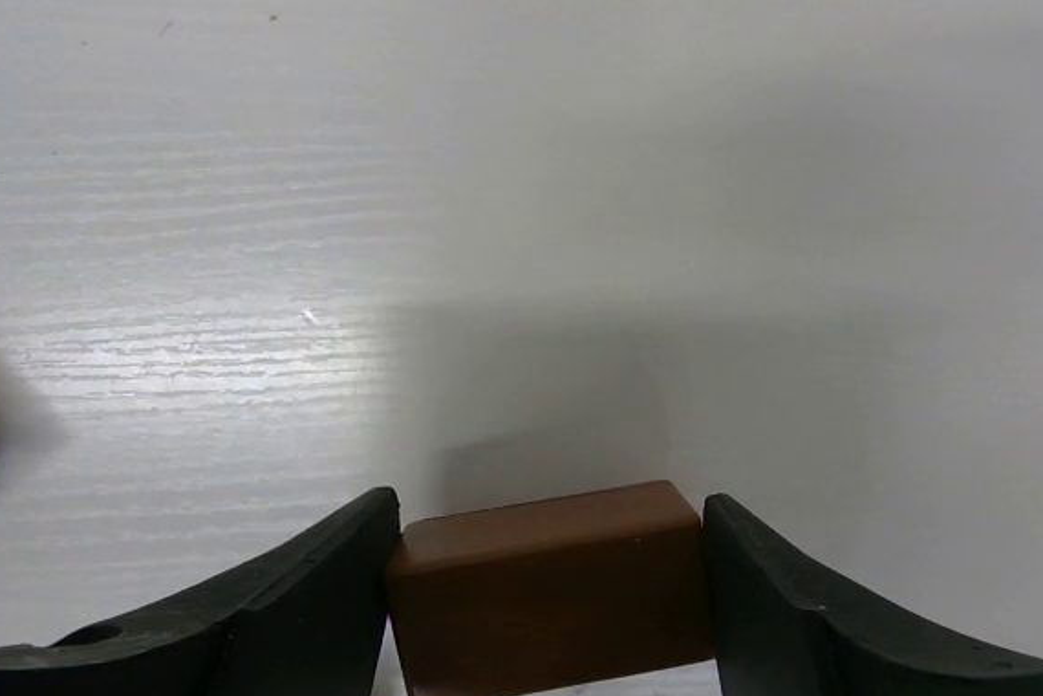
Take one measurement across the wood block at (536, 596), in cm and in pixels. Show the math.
Physical size ≈ 5.7 cm
Edges: (392, 621), (701, 569)
Size in pixels = √((701 - 392)² + (621 - 569)²) = 313 px
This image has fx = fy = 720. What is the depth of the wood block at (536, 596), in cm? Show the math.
Depth = focal length · physical size / size in pixels = 720 · 5.7 / 313 = 13.1 cm
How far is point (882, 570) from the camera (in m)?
0.179
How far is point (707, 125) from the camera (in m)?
0.157
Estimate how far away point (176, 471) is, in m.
0.161
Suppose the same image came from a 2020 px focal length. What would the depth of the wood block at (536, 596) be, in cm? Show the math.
Depth = focal length · physical size / size in pixels = 2020 · 5.7 / 313 = 36.8 cm
